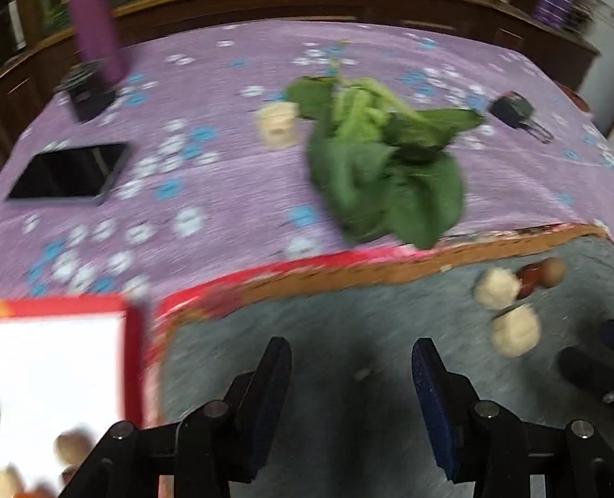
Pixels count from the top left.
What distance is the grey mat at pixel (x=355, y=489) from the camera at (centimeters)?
It's about 13.3 centimeters away.
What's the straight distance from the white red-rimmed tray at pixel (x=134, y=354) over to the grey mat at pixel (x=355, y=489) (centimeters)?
Around 13.8 centimeters.
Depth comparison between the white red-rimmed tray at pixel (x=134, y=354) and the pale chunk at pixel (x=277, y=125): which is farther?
Looks like the pale chunk.
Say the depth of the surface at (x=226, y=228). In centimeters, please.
23.2 centimeters or so.
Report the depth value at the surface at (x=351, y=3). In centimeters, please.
I'd estimate 93.6 centimeters.
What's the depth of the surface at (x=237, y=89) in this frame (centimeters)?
The surface at (x=237, y=89) sits about 34.4 centimeters away.
